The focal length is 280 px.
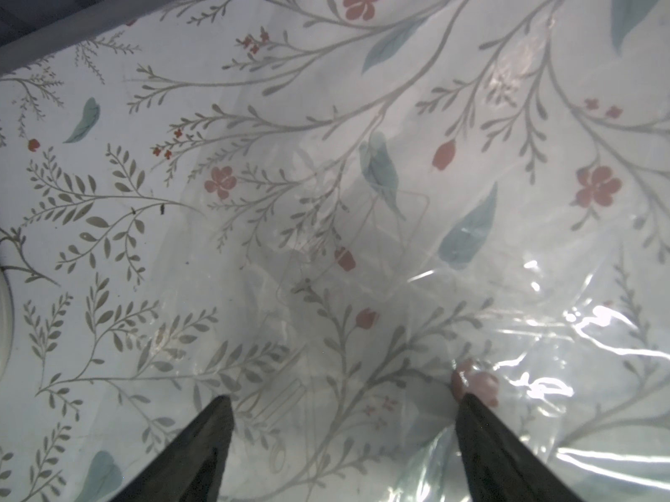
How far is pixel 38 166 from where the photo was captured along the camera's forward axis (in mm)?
159

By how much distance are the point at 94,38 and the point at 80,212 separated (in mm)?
88

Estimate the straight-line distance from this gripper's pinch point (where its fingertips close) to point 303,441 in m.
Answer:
0.03

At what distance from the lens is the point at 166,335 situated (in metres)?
0.13

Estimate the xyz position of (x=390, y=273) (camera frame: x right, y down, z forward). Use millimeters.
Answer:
(21, 8, 106)

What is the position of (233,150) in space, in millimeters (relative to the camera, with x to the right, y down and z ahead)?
(-45, -42, 127)

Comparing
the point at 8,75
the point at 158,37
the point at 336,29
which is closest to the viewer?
the point at 336,29

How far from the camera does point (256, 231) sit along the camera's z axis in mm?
122

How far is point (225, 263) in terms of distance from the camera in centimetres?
12.5

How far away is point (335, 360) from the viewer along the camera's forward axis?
10.9cm

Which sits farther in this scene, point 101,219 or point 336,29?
point 101,219

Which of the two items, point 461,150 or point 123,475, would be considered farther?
point 123,475

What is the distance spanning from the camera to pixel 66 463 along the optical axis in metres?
0.14

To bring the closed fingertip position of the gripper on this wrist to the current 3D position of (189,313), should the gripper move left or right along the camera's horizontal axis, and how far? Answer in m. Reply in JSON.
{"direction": "left", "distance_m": 0.068}

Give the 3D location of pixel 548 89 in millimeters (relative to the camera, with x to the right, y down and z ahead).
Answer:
(74, -52, 95)

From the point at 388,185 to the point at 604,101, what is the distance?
7.5cm

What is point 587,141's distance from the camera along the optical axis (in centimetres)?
9.1

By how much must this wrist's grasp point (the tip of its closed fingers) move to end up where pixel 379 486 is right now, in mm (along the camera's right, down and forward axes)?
(13, 31, 7)

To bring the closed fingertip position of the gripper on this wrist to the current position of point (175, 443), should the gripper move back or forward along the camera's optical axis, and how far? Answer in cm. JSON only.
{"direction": "back", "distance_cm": 2.2}

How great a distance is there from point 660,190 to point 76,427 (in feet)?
0.84

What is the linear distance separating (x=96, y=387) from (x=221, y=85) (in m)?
0.15

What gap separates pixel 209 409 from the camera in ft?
0.28

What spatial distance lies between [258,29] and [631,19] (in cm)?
13.9

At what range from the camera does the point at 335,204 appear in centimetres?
11.3

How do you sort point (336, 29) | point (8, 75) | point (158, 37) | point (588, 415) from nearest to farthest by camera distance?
point (588, 415), point (336, 29), point (158, 37), point (8, 75)

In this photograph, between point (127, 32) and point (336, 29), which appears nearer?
point (336, 29)
